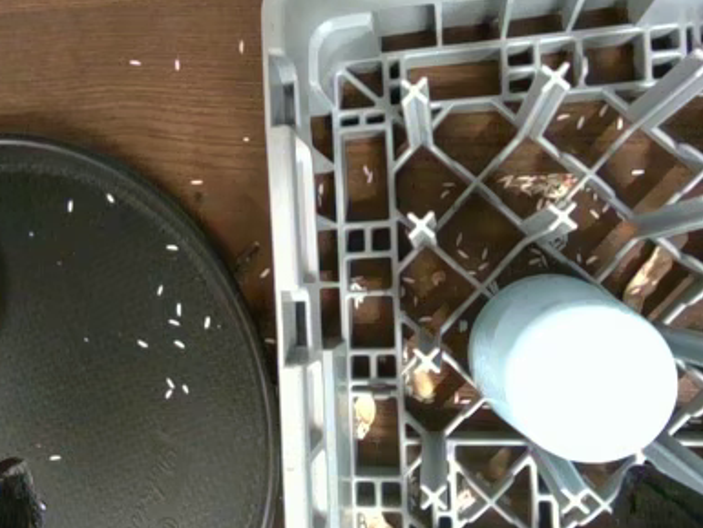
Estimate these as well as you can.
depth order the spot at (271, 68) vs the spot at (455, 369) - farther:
spot at (455, 369)
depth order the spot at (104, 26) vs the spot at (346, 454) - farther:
spot at (104, 26)
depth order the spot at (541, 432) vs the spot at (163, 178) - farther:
spot at (163, 178)
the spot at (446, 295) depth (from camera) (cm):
32
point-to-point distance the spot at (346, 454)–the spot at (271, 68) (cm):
19
